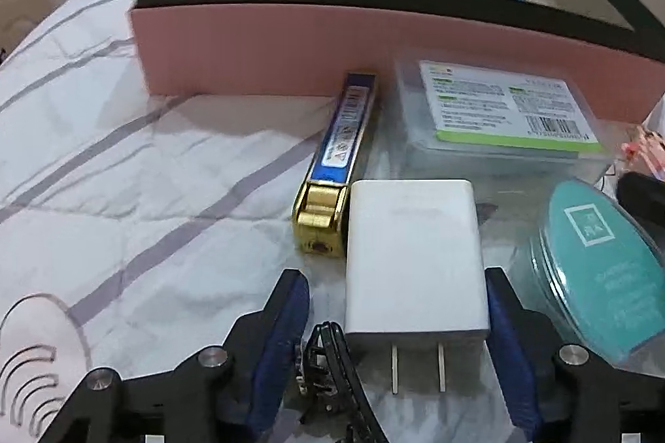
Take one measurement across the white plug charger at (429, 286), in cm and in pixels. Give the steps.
True size ≈ 3.8 cm
Edges: (346, 286), (485, 286)
Apparent size = 485 − 346 = 139 px
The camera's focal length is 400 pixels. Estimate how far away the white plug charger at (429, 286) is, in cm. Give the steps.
Distance = focal length × true size / apparent size = 400 × 3.8 / 139 = 10.9 cm
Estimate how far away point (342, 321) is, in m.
0.12
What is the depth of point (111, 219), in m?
0.12
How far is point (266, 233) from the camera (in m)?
0.13
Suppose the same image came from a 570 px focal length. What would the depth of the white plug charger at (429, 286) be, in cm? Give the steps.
Distance = focal length × true size / apparent size = 570 × 3.8 / 139 = 15.6 cm
